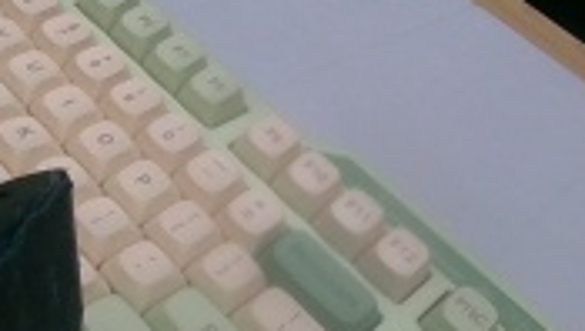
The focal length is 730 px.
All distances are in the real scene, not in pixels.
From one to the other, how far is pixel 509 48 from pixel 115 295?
32.1 centimetres

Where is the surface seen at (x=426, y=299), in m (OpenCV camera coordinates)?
(0.041, 0.041, 0.223)

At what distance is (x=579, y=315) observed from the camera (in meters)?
0.288

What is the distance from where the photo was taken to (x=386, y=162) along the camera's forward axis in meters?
0.316

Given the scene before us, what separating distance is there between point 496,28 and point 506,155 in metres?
0.126

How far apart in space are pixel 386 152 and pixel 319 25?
0.093m

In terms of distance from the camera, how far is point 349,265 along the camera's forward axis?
0.219 metres

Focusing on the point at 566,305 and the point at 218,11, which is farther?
the point at 218,11

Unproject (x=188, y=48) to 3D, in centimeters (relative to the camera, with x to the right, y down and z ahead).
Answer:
(-3.6, -4.1, 25.7)

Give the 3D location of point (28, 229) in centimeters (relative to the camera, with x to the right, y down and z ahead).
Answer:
(-3.0, 0.7, 8.1)

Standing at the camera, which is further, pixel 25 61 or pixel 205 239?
pixel 25 61

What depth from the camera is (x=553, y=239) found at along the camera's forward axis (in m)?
0.318

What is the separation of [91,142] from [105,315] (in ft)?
0.202

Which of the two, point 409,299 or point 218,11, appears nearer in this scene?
point 409,299

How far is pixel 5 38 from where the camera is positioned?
0.240 metres

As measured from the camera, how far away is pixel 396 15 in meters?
0.416

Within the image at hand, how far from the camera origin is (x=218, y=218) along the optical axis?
21.7 cm

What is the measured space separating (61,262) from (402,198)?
0.173 meters

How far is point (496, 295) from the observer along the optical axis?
0.233m

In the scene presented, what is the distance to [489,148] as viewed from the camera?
352mm

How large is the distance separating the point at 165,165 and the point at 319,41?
16.5cm

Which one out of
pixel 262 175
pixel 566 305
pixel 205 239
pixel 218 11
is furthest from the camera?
pixel 218 11

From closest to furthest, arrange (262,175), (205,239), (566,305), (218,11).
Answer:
(205,239) < (262,175) < (566,305) < (218,11)
